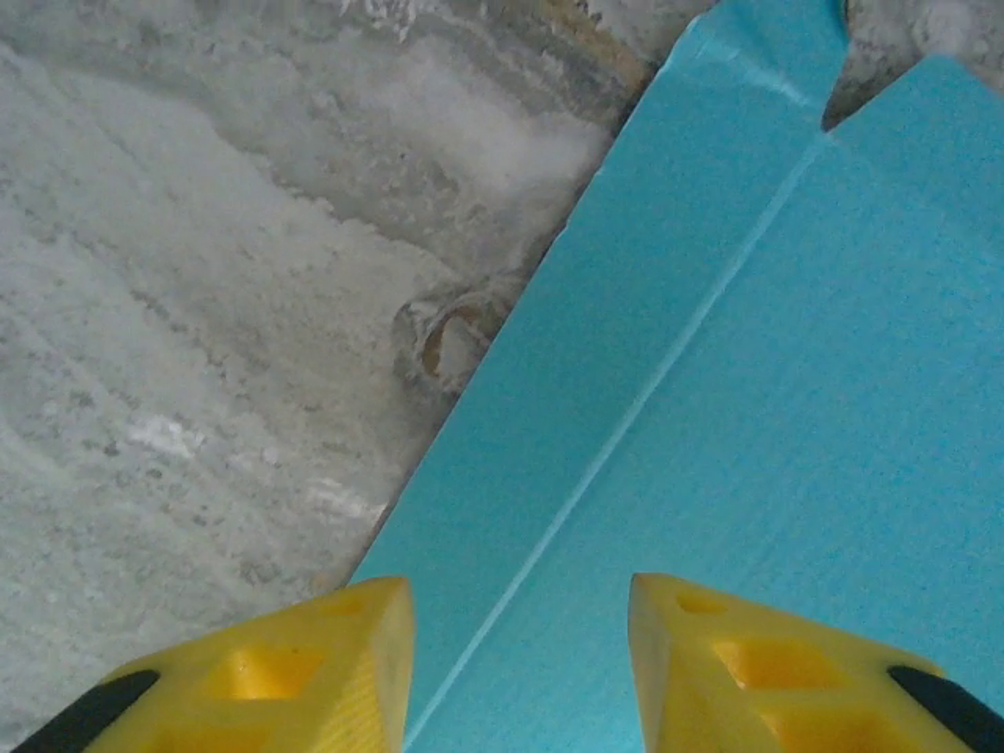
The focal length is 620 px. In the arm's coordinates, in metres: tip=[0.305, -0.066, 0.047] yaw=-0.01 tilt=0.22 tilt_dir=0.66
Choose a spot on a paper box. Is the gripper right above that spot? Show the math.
Paper box: pixel (738, 392)
Going straight down, the gripper lands at: (490, 503)
Gap right in the picture ≈ 0.050 m
Gap up in the picture ≈ 0.020 m
Picture right, in the arm's axes = (cos(yaw), sin(yaw)) = (cos(-0.01), sin(-0.01)) = (1.000, -0.010)
Picture up, in the arm's axes = (-sin(yaw), cos(yaw)) = (0.010, 1.000)
Move = gap right × picture right + gap up × picture up = 0.050 × (1.000, -0.010) + 0.020 × (0.010, 1.000) = (0.050, 0.019) m
New position = tip + move = (0.305, -0.066) + (0.050, 0.019) = (0.355, -0.047) m
Length of the move = √(0.050² + 0.019²) = 0.053 m
Lined up (within 0.02 m)? 0.053 ≥ 0.02, so no
